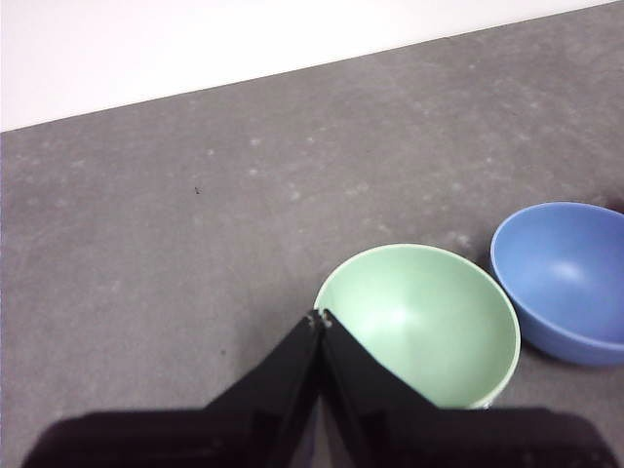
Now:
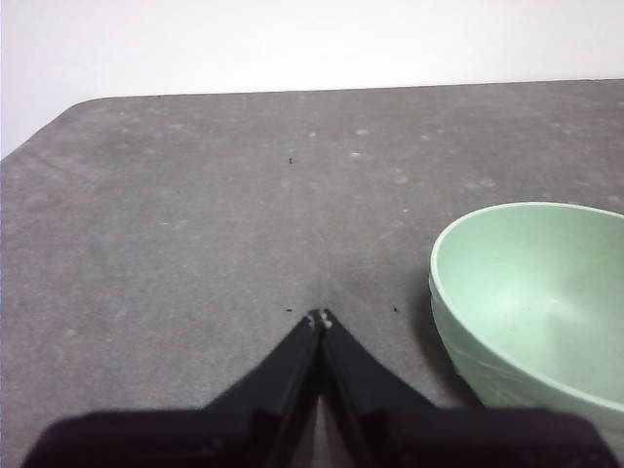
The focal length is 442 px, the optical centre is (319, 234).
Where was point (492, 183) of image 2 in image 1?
[366, 187]
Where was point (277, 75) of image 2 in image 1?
[162, 81]
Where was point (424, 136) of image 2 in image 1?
[309, 139]
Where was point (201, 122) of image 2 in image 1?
[101, 153]
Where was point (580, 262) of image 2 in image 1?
[418, 279]
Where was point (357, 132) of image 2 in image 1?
[251, 142]
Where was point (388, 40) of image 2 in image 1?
[262, 32]
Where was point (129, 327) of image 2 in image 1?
[103, 397]
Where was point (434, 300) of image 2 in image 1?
hidden
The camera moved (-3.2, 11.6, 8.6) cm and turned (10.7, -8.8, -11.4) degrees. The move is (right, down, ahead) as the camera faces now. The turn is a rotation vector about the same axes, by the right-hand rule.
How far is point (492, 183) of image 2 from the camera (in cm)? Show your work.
Match in image 1: (366, 187)
Lens distortion: small
Corrected for the turn = (366, 187) rotated by (-10.7, 8.8, 11.4) degrees = (436, 287)
Shift in y = 287 - 183 = 104 px
Pixels from centre = 287 - 234 = 53 px
Depth = (focal length × move down - pixels from centre × move ahead) / shift = (442 × 11.6 - 53 × 8.6) / 104 = (5127.2 - 455.8) / 104 = 4671.4 / 104 = 44.9 cm
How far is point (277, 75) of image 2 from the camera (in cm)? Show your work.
Match in image 1: (162, 81)
Lens distortion: small
Corrected for the turn = (162, 81) rotated by (-10.7, 8.8, 11.4) degrees = (263, 153)
Shift in y = 153 - 75 = 78 px
Pixels from centre = 153 - 234 = -81 px
Depth = (focal length × move down - pixels from centre × move ahead) / shift = (442 × 11.6 - (-81) × 8.6) / 78 = (5127.2 - (-696.6)) / 78 = 5823.8 / 78 = 74.7 cm
